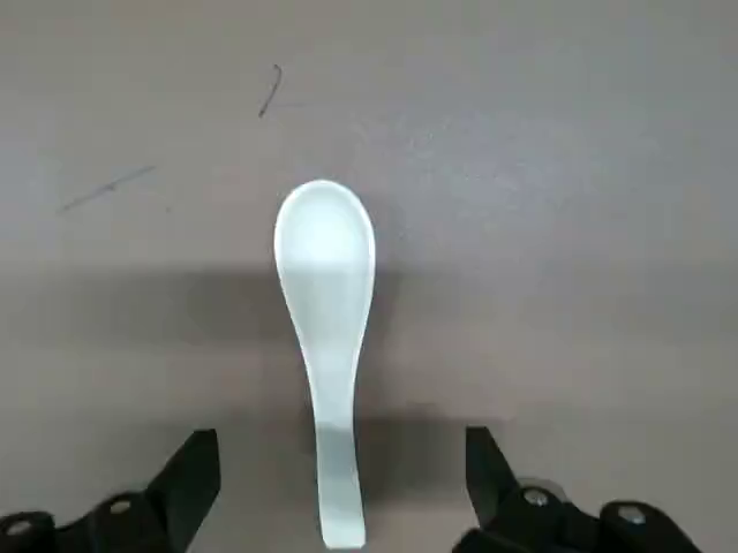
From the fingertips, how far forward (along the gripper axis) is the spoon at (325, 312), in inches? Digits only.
0.5

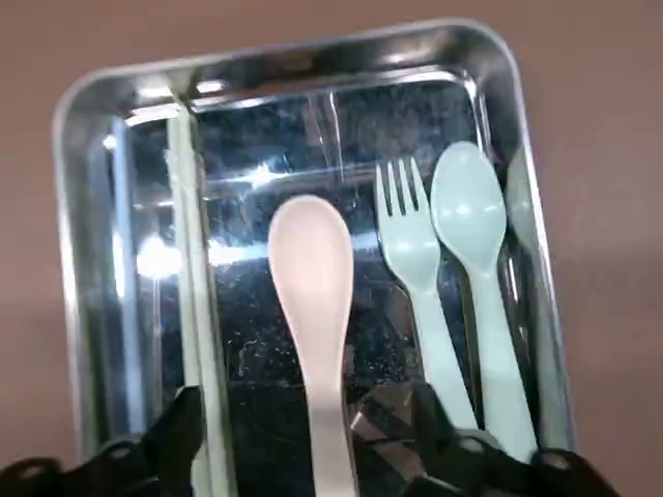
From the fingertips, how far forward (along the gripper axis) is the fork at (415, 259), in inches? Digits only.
1.1

